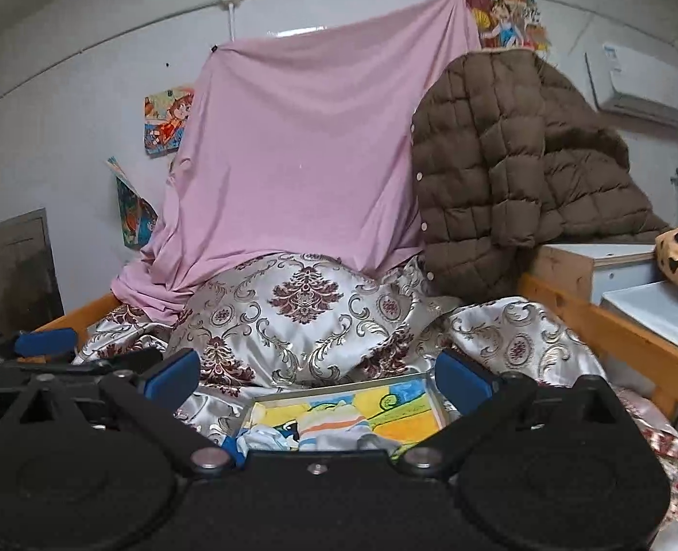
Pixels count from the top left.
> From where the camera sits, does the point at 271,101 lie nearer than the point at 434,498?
Nope
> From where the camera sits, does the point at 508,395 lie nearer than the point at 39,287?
Yep
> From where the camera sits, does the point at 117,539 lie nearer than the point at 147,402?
Yep
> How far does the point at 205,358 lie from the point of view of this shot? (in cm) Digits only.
68.0
